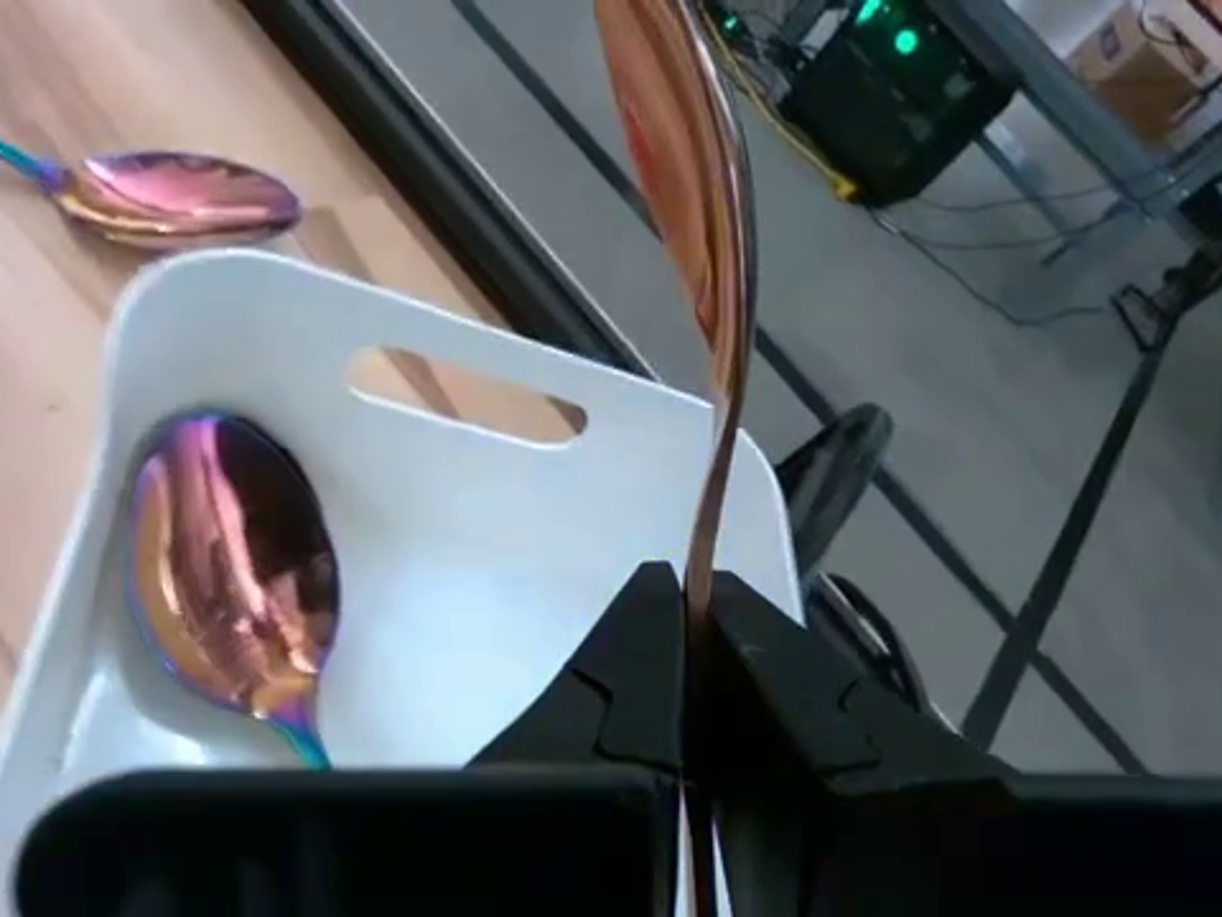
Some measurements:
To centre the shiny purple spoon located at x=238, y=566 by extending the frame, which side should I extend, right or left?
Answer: left
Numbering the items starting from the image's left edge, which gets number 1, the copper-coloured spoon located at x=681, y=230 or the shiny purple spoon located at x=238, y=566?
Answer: the shiny purple spoon
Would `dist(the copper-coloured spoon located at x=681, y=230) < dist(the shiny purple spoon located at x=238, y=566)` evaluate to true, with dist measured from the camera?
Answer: yes
